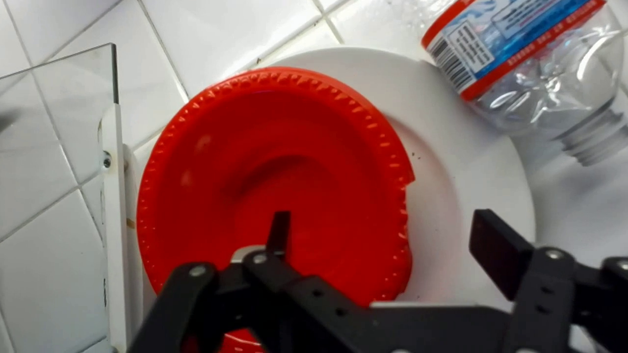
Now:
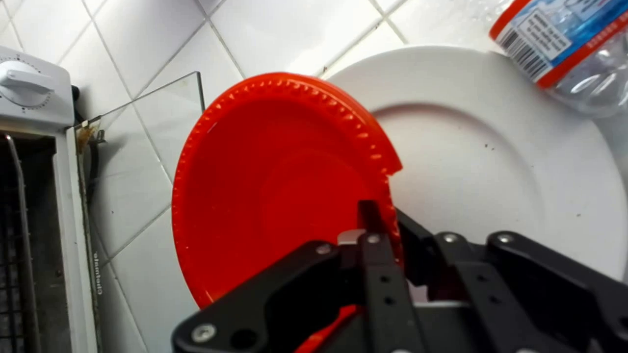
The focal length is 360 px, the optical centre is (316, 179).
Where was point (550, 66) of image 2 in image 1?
[474, 79]
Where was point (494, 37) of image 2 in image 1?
[426, 45]
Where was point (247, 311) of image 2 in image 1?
on the gripper
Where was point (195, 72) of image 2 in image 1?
[110, 44]
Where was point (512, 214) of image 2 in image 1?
[431, 224]
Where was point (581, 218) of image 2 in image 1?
hidden
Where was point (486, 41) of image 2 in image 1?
[418, 49]
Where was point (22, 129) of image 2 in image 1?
out of view
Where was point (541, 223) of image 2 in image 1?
[457, 234]
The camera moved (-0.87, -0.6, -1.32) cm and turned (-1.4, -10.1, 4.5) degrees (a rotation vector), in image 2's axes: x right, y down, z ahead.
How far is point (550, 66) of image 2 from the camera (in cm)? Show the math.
In image 1: (474, 79)
Lens distortion: small
With the camera's turn undone = (474, 79) rotated by (1.4, 10.1, -4.5) degrees = (549, 43)
Shift in y = 43 - 66 = -23 px
Pixels from centre = 43 - 179 = -136 px
Depth = (focal length × move down - pixels from centre × move ahead) / shift = (360 × (-0.6) - (-136) × (-1.32)) / (-23) = (-216 - 179.52) / (-23) = -395.52 / (-23) = 17.2 cm
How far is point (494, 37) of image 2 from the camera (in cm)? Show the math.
In image 1: (426, 45)
Lens distortion: small
With the camera's turn undone = (426, 45) rotated by (1.4, 10.1, -4.5) degrees = (489, 13)
Shift in y = 13 - 37 = -24 px
Pixels from centre = 13 - 179 = -166 px
Depth = (focal length × move down - pixels from centre × move ahead) / shift = (360 × (-0.6) - (-166) × (-1.32)) / (-24) = (-216 - 219.12) / (-24) = -435.12 / (-24) = 18.1 cm
